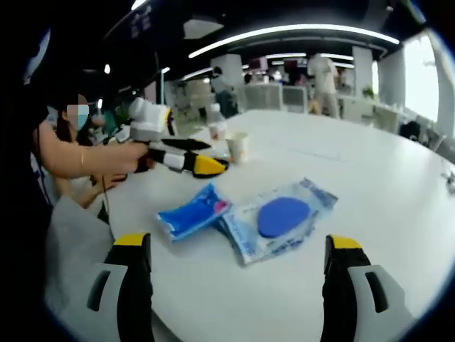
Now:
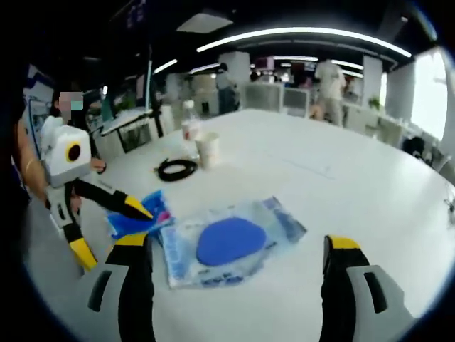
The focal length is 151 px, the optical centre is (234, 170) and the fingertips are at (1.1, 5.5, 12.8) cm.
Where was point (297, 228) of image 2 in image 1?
[330, 198]
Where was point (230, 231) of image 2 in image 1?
[281, 208]
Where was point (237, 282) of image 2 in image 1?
[298, 244]
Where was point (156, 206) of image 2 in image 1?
[208, 198]
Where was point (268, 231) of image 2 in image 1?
[310, 203]
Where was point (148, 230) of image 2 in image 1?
[208, 220]
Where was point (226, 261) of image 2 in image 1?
[286, 231]
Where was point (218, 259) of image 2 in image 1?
[279, 230]
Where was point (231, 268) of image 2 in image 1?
[291, 235]
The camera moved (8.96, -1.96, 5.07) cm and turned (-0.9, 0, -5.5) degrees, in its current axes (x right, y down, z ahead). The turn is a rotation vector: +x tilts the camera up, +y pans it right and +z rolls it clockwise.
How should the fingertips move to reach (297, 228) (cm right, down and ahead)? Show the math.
In image 1: (330, 198)
Lens distortion: too large to triangulate
Estimated depth ~ 20.5 cm
Right of the camera ~ 9.6 cm
Down from the camera ~ 8.9 cm
Offset = (right, down, depth) - fingertips = (9.6, 8.9, 20.5) - (1.1, 5.5, 12.8) = (8.5, 3.4, 7.7) cm
Would the fingertips close on that exact spot? no
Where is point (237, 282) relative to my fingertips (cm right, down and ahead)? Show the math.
In image 1: (298, 244)
Lens distortion: too large to triangulate
Estimated depth ~ 15.8 cm
Right of the camera ~ 0.3 cm
Down from the camera ~ 14.7 cm
Offset = (right, down, depth) - fingertips = (0.3, 14.7, 15.8) - (1.1, 5.5, 12.8) = (-0.8, 9.2, 3.0) cm
Would the fingertips close on that exact spot? no
